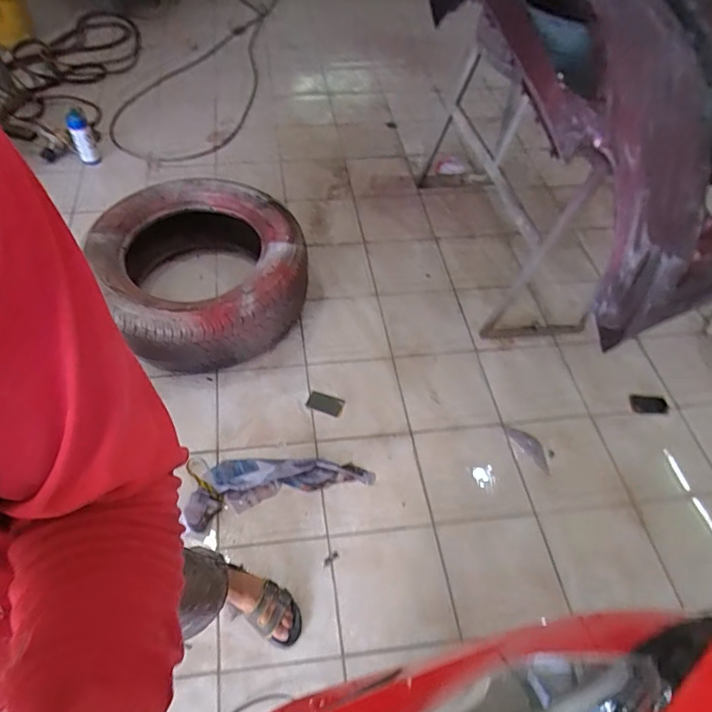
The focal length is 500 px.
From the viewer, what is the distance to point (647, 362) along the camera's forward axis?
1.774 m

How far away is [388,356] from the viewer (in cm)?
168.7

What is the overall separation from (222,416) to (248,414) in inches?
3.11

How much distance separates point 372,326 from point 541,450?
26.68 inches

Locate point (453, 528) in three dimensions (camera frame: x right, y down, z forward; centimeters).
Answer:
(26.9, 48.3, 136.7)

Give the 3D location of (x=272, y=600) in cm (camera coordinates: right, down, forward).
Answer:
(-20.5, 60.1, 115.8)

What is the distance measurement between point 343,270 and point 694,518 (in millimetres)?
1350

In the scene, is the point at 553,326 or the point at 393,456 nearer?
the point at 393,456

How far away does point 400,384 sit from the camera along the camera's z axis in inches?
64.48

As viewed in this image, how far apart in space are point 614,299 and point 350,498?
0.900 metres

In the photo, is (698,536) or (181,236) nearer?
(698,536)

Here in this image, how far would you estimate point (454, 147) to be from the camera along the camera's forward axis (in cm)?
221.9

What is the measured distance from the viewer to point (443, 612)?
1226 millimetres

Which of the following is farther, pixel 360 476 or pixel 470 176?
pixel 470 176

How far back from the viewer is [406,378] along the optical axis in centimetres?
164.5

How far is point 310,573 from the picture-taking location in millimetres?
1257

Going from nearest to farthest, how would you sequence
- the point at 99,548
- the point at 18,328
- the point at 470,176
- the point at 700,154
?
the point at 18,328 < the point at 99,548 < the point at 700,154 < the point at 470,176

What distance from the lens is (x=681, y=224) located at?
134.6 centimetres

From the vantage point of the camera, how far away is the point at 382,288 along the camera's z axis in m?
1.899

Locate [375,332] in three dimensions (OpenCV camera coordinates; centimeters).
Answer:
(6.3, -7.5, 173.6)

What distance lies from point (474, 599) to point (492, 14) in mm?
1470

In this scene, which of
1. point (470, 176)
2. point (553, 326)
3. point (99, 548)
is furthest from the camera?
point (470, 176)

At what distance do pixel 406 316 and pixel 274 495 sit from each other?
80.3cm
